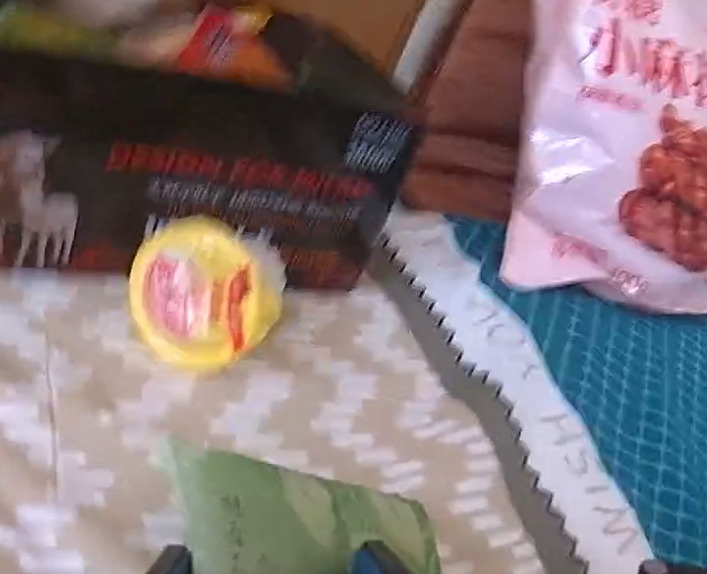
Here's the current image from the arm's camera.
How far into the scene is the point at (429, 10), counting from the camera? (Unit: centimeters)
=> Somewhere near 39.8 centimetres.
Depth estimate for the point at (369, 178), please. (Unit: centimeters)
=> It's about 27.9 centimetres away.
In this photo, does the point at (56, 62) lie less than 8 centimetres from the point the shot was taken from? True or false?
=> False.
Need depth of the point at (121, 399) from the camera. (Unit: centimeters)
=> The camera is 21.1 centimetres from the point at (121, 399).
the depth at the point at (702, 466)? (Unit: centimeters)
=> The point at (702, 466) sits about 30.9 centimetres away.
